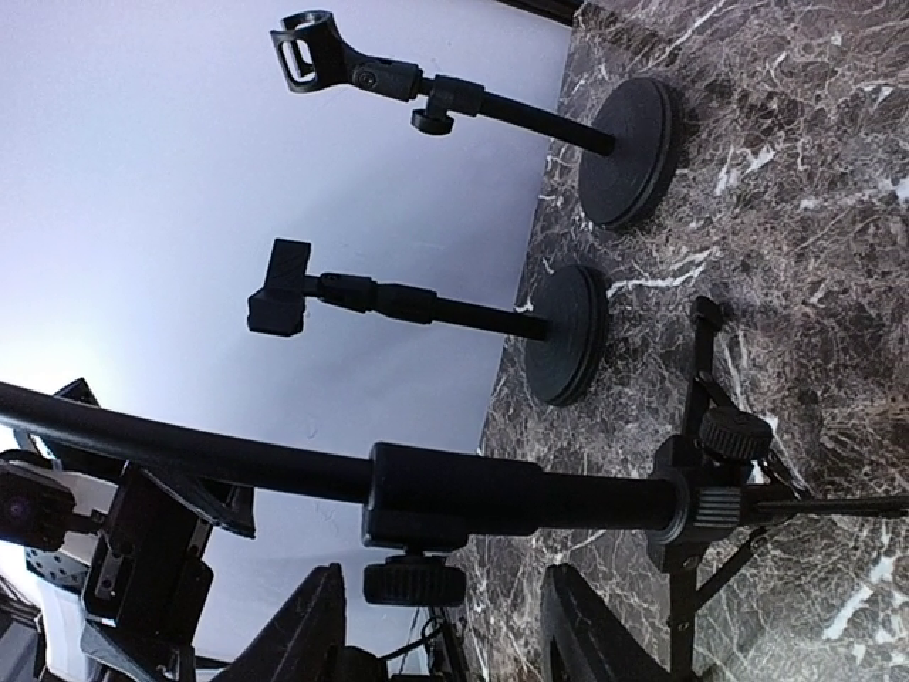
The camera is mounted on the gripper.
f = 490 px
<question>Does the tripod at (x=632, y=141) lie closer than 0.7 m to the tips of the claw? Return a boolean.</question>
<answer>true</answer>
